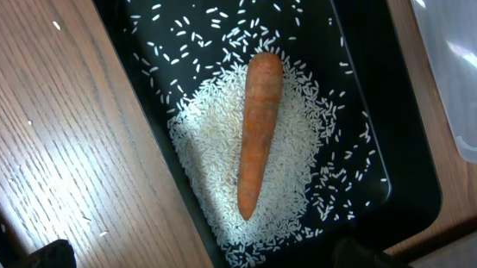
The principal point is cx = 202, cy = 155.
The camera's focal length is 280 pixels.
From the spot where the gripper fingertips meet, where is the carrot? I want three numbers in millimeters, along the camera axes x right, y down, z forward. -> [46, -93, 107]
